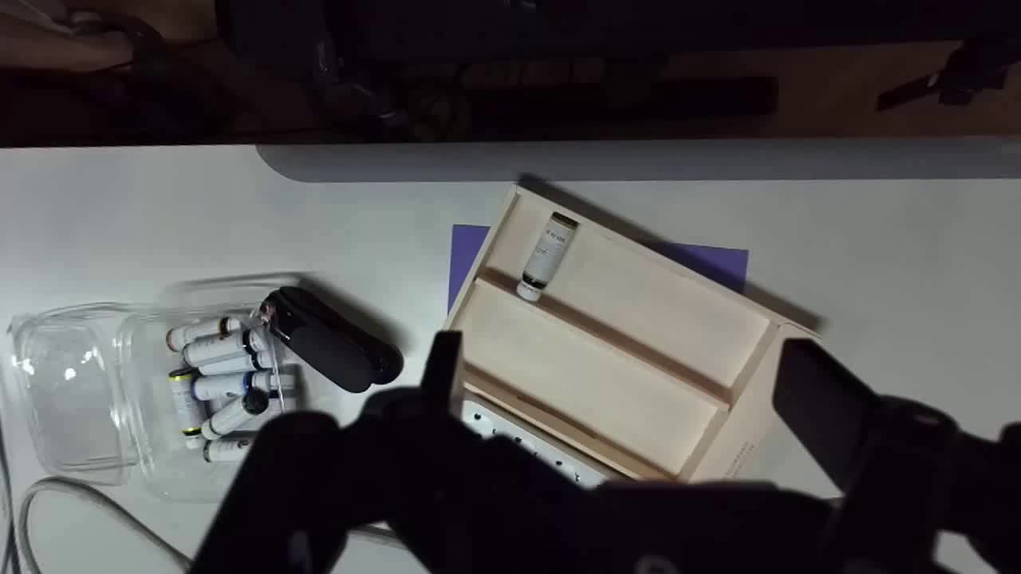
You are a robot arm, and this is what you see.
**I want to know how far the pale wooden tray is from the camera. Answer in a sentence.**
The distance from the camera to the pale wooden tray comes out to 51.5cm.

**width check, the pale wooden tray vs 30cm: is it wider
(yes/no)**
No

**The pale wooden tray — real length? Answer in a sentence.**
Physically, the pale wooden tray is about 28.5cm in length.

